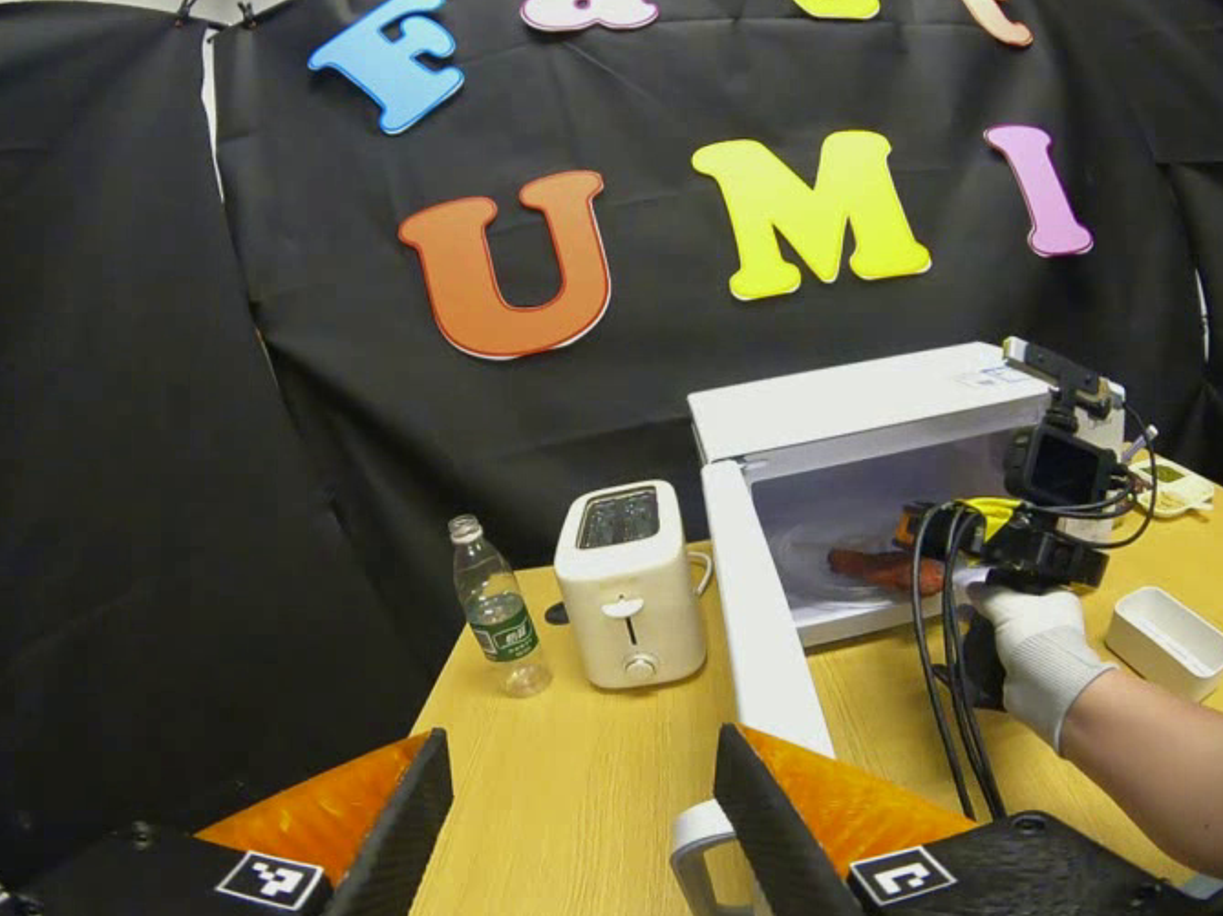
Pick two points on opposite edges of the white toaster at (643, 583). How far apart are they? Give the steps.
Physical size ≈ 11.3 cm
Opposite edges: (564, 600), (687, 574)
Size in the image = sqrt((687 - 564)^2 + (600 - 574)^2) = 126 px
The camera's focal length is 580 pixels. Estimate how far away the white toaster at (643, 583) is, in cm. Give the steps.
Distance from the camera = focal length * physical size / size in the image = 580 * 11.3 / 126 = 52.0 cm
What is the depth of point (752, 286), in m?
0.812
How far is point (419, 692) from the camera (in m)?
0.933
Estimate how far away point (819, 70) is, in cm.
68.2
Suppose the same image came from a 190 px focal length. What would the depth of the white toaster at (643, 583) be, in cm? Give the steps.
Distance from the camera = focal length * physical size / size in the image = 190 * 11.3 / 126 = 17.0 cm
